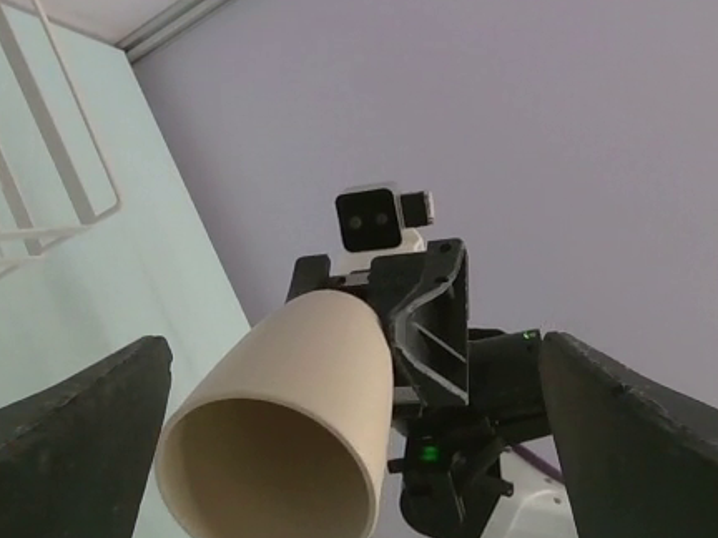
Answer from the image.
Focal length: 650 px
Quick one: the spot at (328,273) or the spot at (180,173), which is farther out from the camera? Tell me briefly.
Looks like the spot at (180,173).

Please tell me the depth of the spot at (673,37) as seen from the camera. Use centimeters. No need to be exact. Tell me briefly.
74 cm from the camera.

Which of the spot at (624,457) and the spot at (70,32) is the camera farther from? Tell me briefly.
The farther one is the spot at (70,32).

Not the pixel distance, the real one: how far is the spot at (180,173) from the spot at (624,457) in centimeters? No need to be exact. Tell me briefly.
Just about 86 cm.

